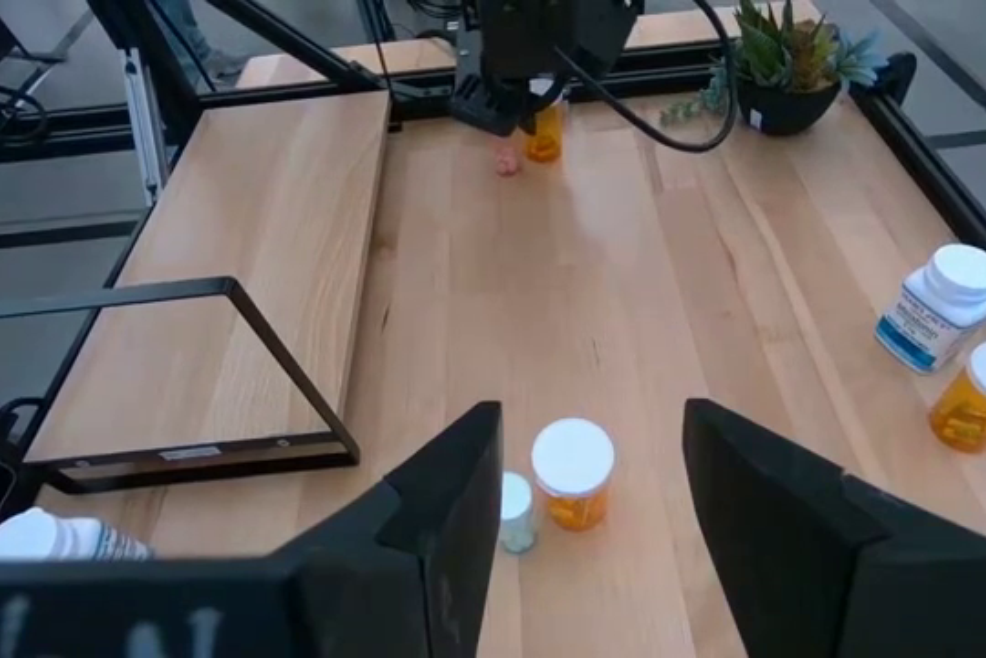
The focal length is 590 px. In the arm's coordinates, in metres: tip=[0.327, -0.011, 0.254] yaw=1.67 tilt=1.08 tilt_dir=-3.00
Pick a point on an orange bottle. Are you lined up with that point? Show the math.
Orange bottle: at (574, 470)
Spot straight below the gripper: below the picture
Gap right in the picture ≈ -0.012 m
Gap up in the picture ≈ 0.094 m
Picture right, in the arm's axes = (cos(yaw), sin(yaw)) = (cos(1.67), sin(1.67)) = (-0.099, 0.995)
Picture up, in the arm's axes = (-sin(yaw), cos(yaw)) = (-0.995, -0.099)
Move = gap right × picture right + gap up × picture up = -0.012 × (-0.099, 0.995) + 0.094 × (-0.995, -0.099) = (-0.092, -0.021) m
Goal = tip + move = (0.327, -0.011) + (-0.092, -0.021) = (0.235, -0.032) m
Distance to move = √((-0.092)² + (-0.021)²) = 0.094 m
Lined up (within 0.02 m)? 0.094 ≥ 0.02, so no
